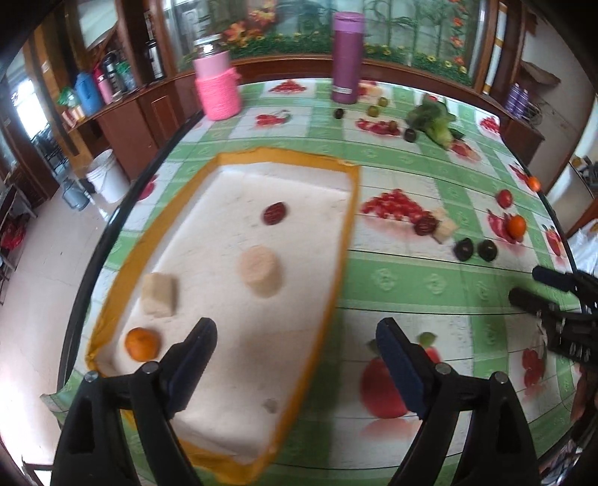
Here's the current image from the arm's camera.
From the camera's point of view, which is nearer: point 229,83 or point 256,327?
Point 256,327.

Need depth of point 449,238 from the camera. In cm, please.
~22.5 cm.

How far off is point 418,401 from whoever took this picture? In cm, please.
~6.2 cm.

How far from the camera would you say point 483,191 is? In cm, please.
~27.0 cm.

What depth does the camera see point 329,210 at? In cm, please.
~24.6 cm.

Point 396,186 is less than 54 cm from camera, true?
Yes.

How far is it from point 229,83 over to point 396,186? In cm, please.
~34.9 cm.

